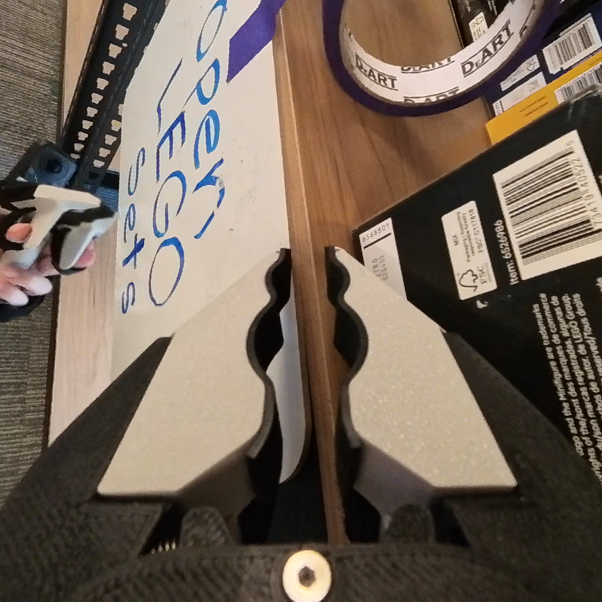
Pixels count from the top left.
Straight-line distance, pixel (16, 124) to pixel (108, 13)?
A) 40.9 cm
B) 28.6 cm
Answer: A
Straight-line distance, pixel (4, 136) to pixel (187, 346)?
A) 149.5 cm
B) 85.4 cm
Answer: B
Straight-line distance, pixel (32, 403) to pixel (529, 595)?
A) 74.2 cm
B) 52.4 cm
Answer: A
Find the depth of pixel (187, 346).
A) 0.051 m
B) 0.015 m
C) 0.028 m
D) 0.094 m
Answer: D
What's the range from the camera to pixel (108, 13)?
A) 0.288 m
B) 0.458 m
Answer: B
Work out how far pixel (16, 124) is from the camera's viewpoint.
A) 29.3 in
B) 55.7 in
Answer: A
